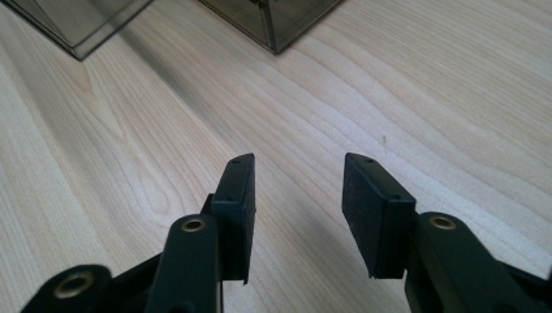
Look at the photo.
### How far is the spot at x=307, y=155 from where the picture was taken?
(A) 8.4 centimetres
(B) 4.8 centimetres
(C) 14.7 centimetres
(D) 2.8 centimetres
C

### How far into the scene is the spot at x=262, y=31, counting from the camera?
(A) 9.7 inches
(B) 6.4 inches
B

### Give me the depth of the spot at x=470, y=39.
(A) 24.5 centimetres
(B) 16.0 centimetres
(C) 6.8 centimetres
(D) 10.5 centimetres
B

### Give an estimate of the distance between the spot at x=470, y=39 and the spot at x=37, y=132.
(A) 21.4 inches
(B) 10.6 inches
B

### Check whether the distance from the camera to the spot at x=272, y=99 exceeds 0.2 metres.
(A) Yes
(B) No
B

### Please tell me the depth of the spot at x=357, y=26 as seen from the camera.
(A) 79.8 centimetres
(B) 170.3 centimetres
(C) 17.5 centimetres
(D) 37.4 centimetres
C

